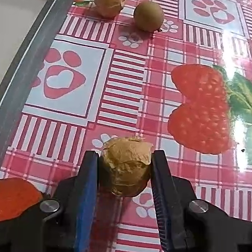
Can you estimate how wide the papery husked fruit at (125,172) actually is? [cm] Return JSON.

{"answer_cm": 2.1}

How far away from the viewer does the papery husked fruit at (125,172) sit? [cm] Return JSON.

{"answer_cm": 10.7}

